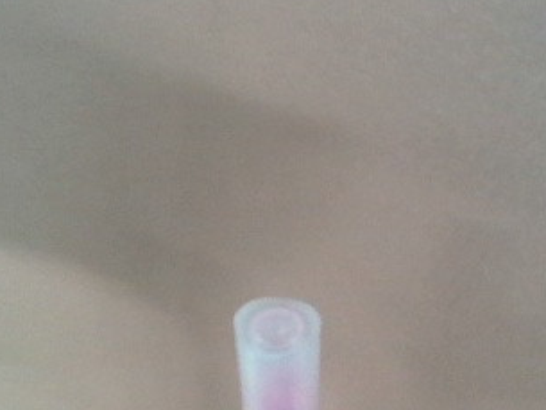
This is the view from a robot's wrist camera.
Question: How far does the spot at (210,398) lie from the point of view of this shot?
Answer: About 238 mm

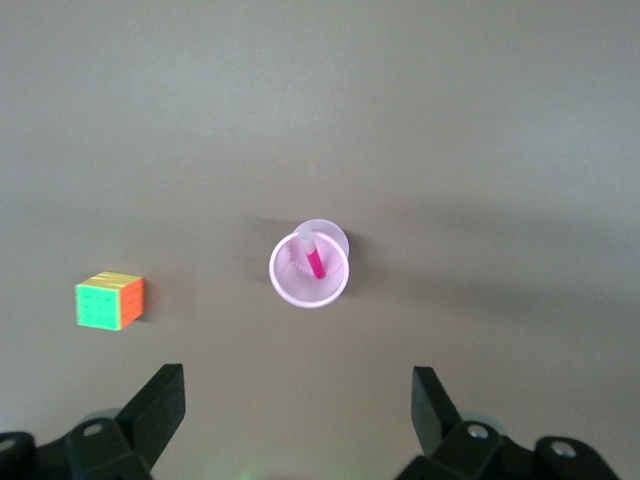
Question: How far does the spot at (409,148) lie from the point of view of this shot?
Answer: About 485 mm

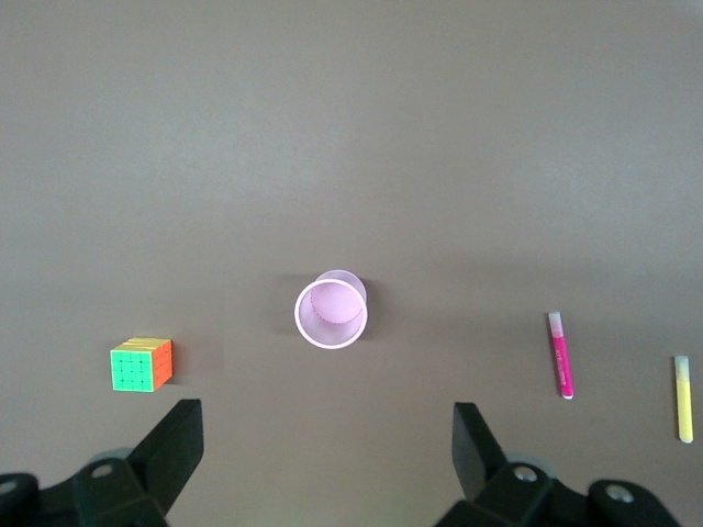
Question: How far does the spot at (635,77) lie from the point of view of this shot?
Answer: About 555 mm

